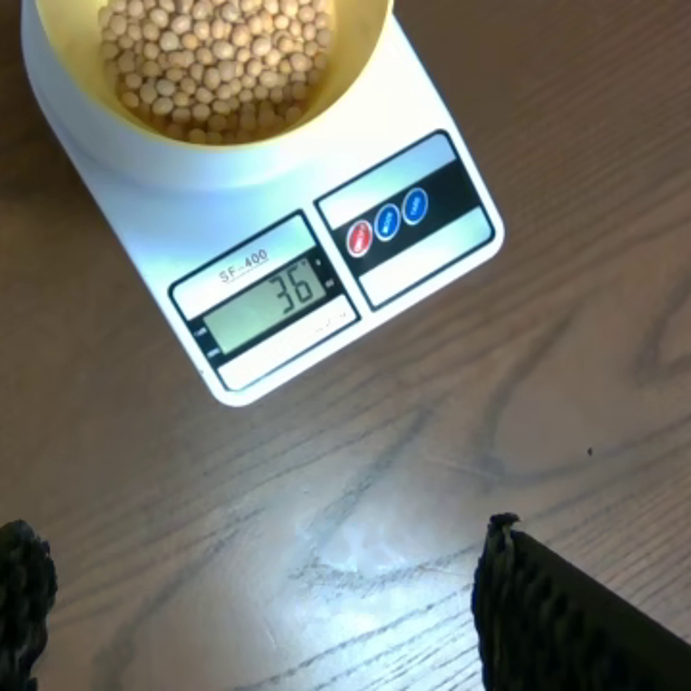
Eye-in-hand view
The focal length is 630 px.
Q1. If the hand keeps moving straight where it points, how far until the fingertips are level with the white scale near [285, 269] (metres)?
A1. 0.186 m.

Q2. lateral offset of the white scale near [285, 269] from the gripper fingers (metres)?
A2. 0.007 m right.

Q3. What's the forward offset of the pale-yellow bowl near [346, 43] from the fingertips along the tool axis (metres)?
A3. 0.191 m.

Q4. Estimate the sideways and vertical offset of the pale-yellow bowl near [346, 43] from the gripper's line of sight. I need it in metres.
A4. 0.029 m right, 0.072 m up.

